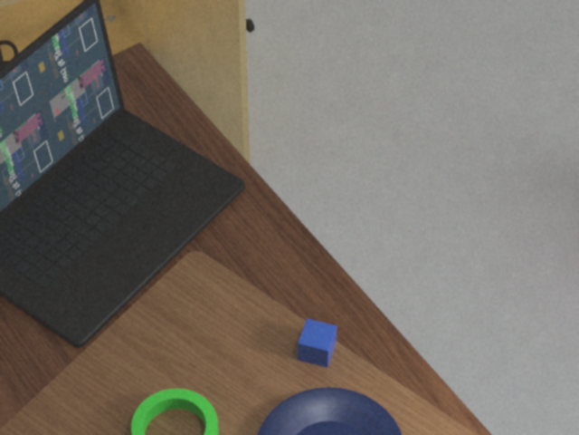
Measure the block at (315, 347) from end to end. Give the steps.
Actual size ≈ 5.1 cm
Edge pixels: (312, 362), (321, 323)
Size in the image = sqrt((321 - 312)^2 + (362 - 323)^2) = 40 px
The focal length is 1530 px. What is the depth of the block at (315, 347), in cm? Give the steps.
Depth = focal length * actual size / size in the image = 1530 * 5.1 / 40 = 195.1 cm
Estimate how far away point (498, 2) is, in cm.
357.7
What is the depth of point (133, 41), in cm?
347.3
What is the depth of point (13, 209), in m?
2.06
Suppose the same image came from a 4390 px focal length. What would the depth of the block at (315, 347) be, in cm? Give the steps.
Depth = focal length * actual size / size in the image = 4390 * 5.1 / 40 = 559.7 cm
